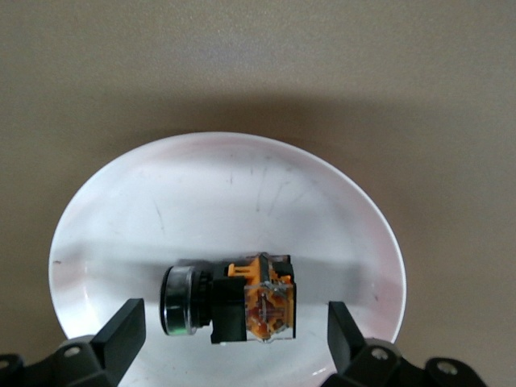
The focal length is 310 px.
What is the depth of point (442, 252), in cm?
17.0
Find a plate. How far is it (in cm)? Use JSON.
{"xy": [208, 197], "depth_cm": 16.0}
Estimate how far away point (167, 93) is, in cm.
14.6
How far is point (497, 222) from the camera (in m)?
0.163
